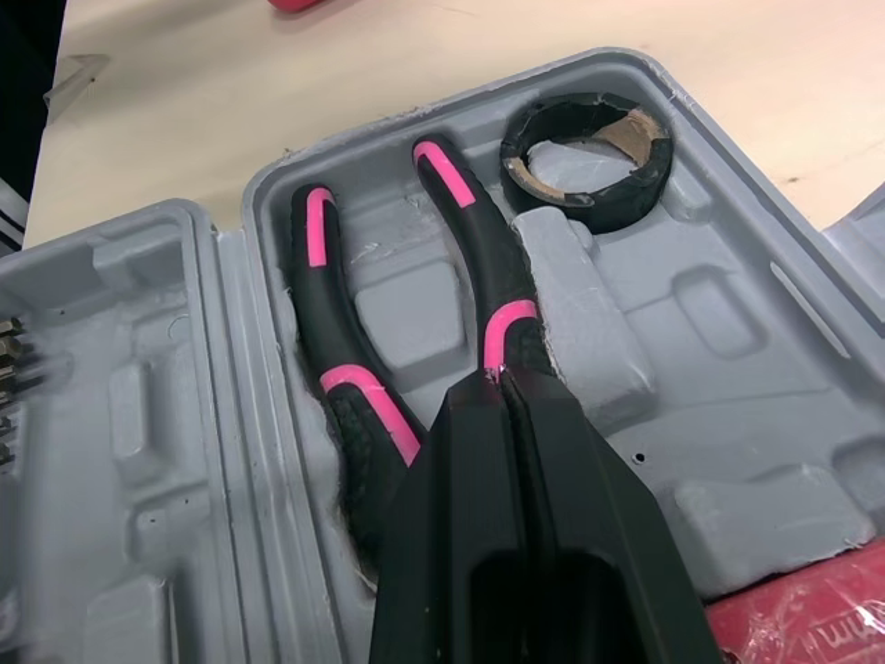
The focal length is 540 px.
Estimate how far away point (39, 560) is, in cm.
11.6
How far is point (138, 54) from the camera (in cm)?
23.3
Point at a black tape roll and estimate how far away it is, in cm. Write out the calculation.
Location: (600, 116)
Endpoints: (507, 131), (664, 183)
Span in pixels = sqrt((664 - 507)^2 + (183 - 131)^2) = 165 px
True span: about 4.4 cm
Depth = focal length * true span / span in pixels = 540 * 4.4 / 165 = 14.4 cm
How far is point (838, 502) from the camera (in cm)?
9.1
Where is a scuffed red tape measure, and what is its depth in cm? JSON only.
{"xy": [819, 614], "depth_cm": 8.0}
